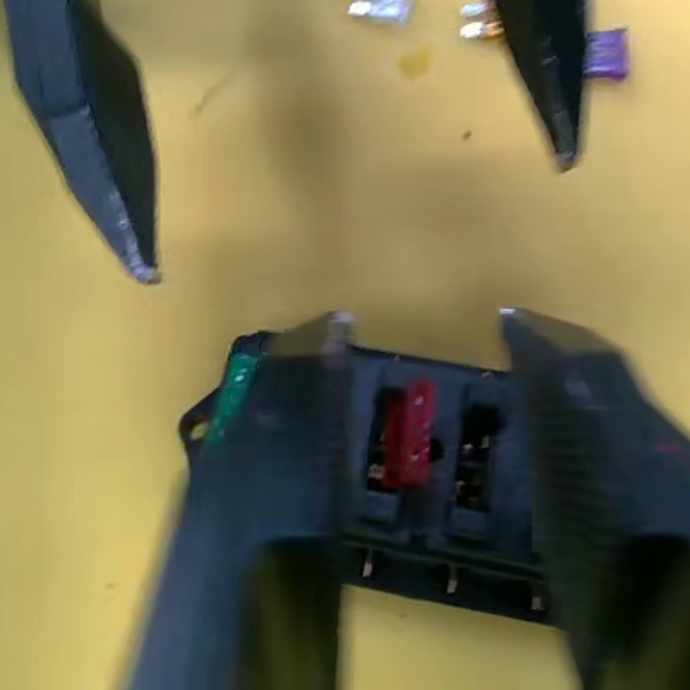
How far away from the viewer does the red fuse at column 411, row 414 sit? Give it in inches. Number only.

5.1

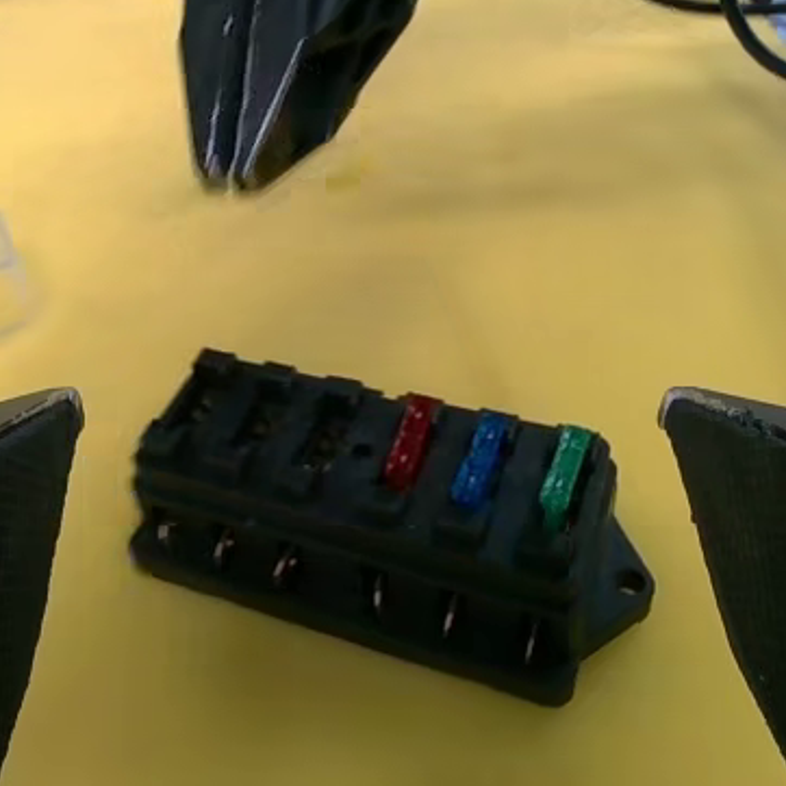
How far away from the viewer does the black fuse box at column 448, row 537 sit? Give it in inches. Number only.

5.7

